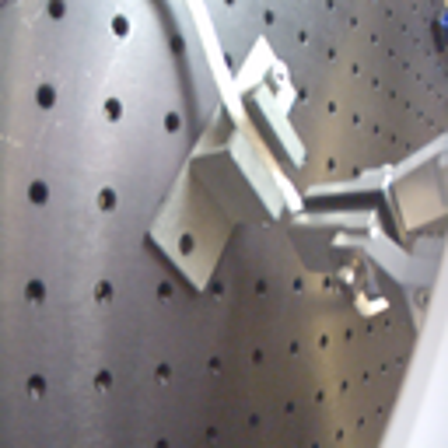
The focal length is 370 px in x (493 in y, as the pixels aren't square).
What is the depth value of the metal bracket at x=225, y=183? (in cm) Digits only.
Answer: 13.5
